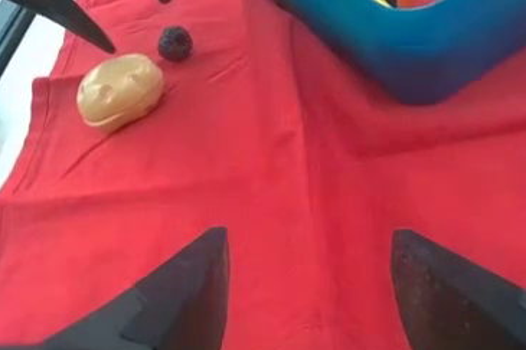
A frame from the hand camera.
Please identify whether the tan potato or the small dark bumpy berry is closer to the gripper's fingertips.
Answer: tan potato
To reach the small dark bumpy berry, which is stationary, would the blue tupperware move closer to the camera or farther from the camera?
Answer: farther
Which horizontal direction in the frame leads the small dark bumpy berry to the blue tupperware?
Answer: right
